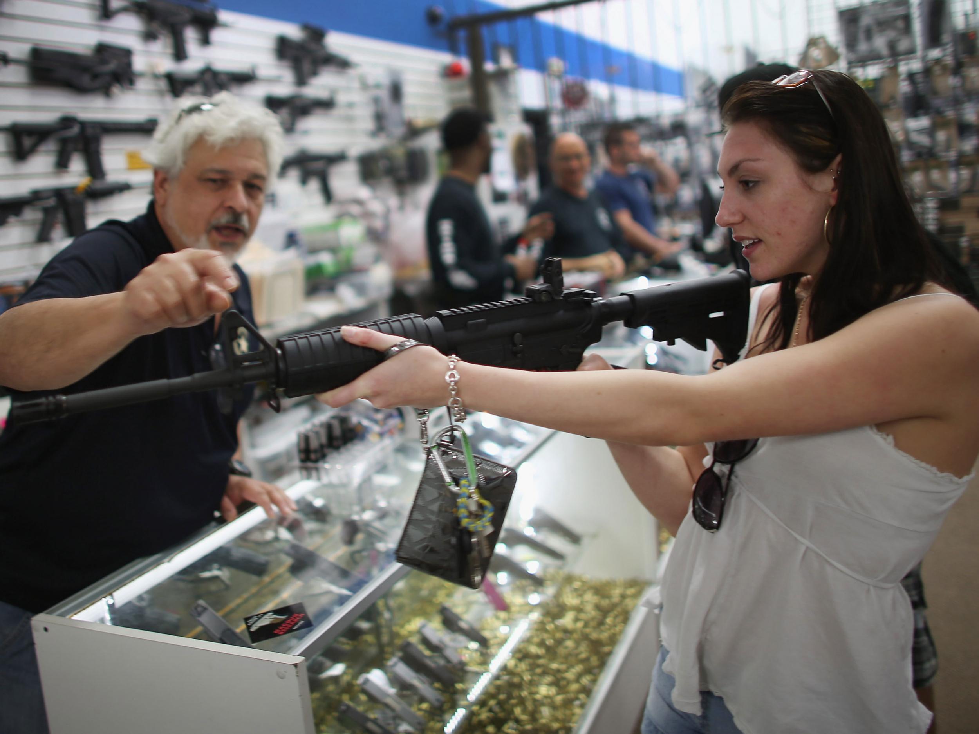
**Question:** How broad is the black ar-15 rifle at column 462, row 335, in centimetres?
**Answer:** 5cm

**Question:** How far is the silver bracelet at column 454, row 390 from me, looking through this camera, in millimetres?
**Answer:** 863mm

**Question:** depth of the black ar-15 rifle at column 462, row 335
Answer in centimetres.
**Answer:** 93cm

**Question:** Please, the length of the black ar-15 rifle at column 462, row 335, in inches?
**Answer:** 31in

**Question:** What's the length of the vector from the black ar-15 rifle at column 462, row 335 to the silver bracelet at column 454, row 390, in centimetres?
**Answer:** 9cm

